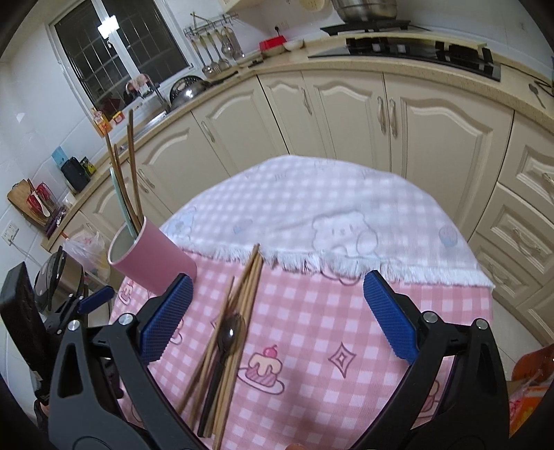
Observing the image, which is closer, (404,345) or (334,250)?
(404,345)

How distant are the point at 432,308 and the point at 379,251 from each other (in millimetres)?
88

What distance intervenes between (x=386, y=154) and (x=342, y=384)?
0.774 m

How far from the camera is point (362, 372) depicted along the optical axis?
0.141m

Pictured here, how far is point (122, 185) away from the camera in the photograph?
224 mm

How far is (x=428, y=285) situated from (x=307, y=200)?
0.197 m

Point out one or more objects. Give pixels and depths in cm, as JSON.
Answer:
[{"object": "white fringed towel", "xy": [312, 215], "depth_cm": 28.3}, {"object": "dark metal spoon", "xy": [231, 334], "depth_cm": 19.9}]

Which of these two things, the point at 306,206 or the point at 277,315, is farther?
the point at 306,206

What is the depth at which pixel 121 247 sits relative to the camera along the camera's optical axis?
24.1 centimetres

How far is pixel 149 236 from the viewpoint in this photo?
0.220 metres

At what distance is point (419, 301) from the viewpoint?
163mm

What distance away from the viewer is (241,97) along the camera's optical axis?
1085 millimetres

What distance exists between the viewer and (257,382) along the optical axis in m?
0.164

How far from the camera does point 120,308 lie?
0.290 metres

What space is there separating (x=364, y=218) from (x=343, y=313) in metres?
0.116

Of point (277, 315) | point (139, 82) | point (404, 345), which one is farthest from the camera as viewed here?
point (139, 82)

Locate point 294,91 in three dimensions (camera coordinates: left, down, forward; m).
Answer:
(-0.075, -0.590, 0.914)

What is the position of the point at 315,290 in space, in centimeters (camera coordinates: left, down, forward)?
(-3.8, 8.2, 21.5)
